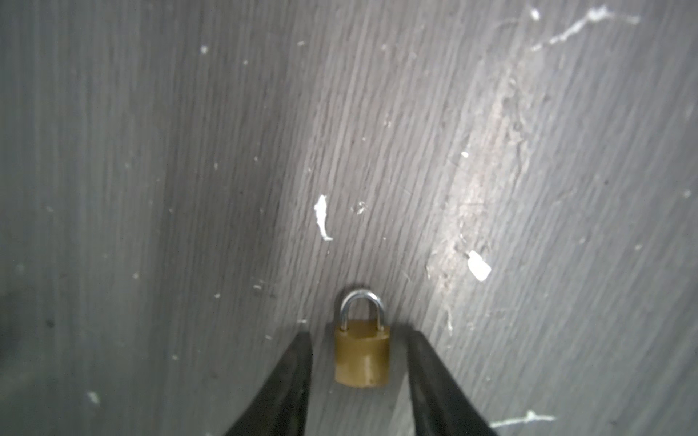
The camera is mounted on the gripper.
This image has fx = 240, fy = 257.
If the gripper's fingertips are the origin and the axes are the camera's (x right, y down, z forward), what are the silver shackle's coordinates in meters? Answer: [0.001, -0.020, 0.000]
Give the coordinates of the brass padlock relative to where the fingertips meet when the gripper is closed, in meters, camera axes x right, y down, z forward. Answer: [0.002, -0.007, -0.006]
